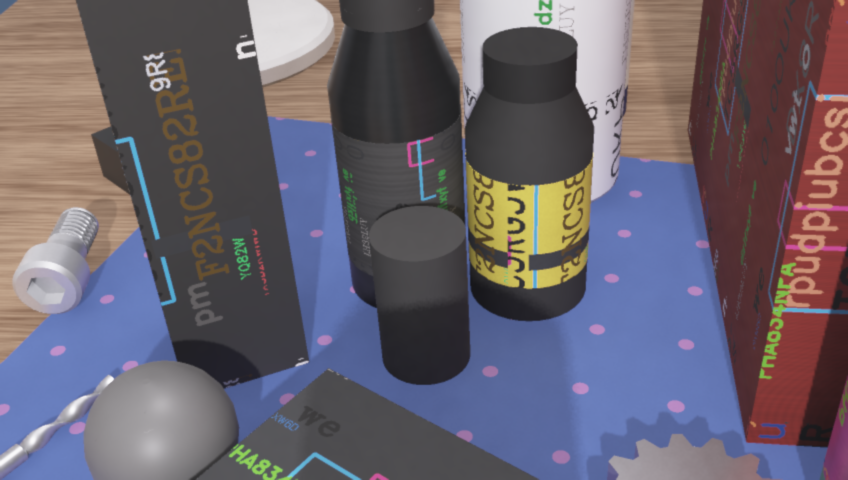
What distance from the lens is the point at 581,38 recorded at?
341mm

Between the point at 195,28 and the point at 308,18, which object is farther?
the point at 308,18

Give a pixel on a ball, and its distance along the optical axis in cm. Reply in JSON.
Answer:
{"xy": [159, 424], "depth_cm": 24.8}

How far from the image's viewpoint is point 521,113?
0.29 metres

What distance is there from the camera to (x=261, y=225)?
0.933 ft

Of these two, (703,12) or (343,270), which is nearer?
(343,270)

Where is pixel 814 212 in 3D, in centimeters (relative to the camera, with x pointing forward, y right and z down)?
(23.2, 9.7, -0.7)

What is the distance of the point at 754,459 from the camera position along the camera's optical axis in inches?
10.25

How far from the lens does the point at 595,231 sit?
14.79 inches

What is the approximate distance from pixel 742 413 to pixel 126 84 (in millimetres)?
204

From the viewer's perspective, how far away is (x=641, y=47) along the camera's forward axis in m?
0.52

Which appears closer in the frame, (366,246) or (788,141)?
(788,141)

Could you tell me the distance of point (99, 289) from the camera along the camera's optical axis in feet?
1.19

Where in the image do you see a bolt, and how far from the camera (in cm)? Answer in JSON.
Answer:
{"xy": [58, 265], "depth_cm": 33.8}

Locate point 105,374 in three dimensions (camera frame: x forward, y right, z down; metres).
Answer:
(0.322, -0.110, 0.046)

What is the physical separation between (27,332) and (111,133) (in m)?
0.11

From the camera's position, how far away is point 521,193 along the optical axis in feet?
0.99

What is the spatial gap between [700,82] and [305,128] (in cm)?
18.8

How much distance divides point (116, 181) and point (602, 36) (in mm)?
225
